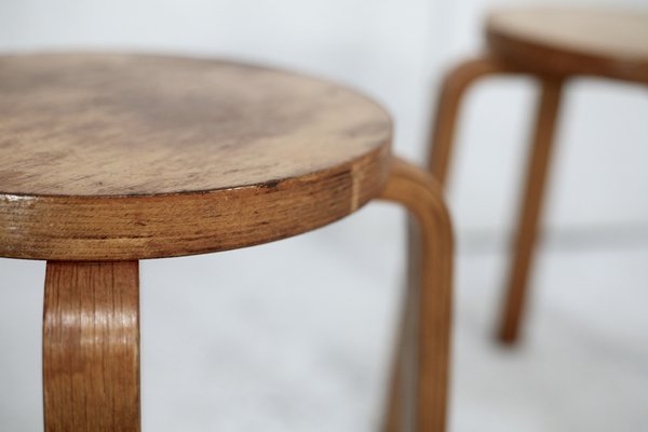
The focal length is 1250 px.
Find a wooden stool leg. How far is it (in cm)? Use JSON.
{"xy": [529, 210], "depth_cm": 179.4}
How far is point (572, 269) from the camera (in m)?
2.165
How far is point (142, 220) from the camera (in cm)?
101.7
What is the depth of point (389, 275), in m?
2.079
